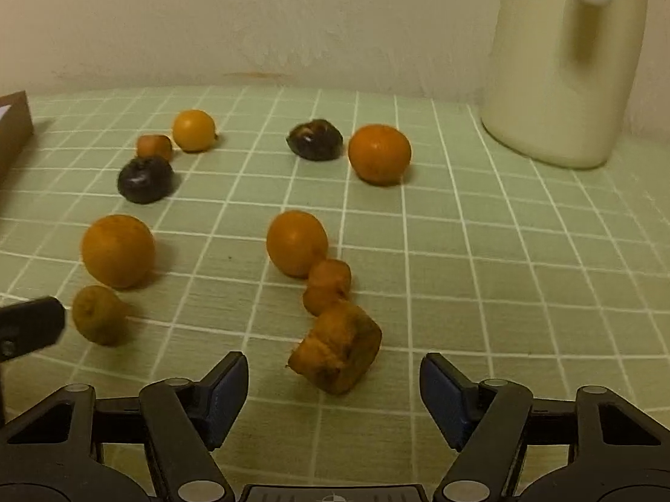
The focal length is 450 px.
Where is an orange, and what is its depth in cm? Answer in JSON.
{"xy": [297, 244], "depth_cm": 22.3}
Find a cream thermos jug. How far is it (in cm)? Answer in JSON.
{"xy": [565, 35], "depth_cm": 27.8}
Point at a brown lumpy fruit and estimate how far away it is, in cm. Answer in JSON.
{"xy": [338, 347], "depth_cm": 16.8}
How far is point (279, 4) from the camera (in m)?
0.41
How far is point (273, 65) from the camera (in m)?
0.46
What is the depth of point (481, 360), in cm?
19.9
